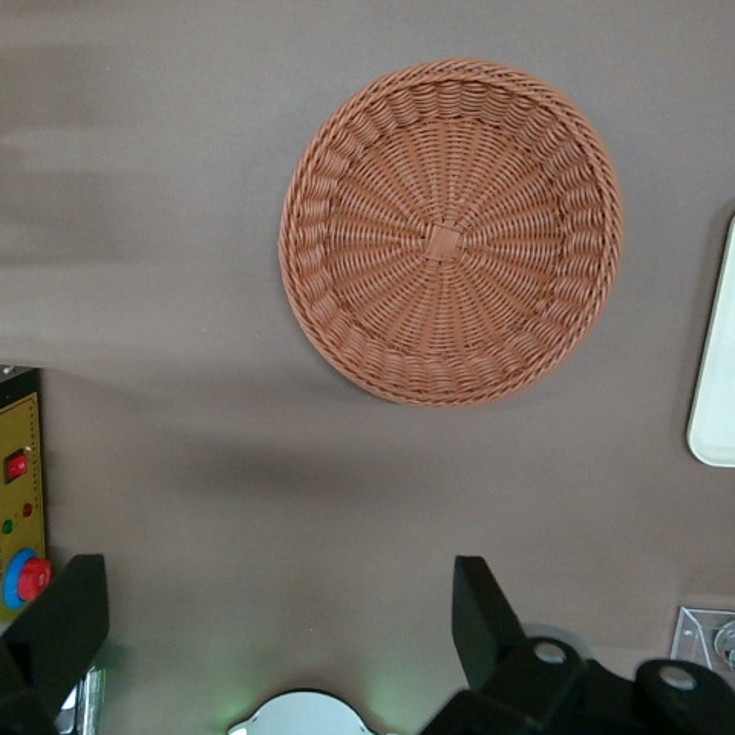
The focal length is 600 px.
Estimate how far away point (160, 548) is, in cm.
65.5
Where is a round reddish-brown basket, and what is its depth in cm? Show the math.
Pixel: (452, 222)
Opposite edges: (450, 60), (450, 405)
Apparent span = 405 - 60 = 345 px
Actual span ≈ 29.0 cm
Distance from the camera = focal length × actual span / apparent span = 600 × 29.0 / 345 = 50.4 cm
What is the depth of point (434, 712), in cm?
68.7
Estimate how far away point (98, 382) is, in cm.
61.3
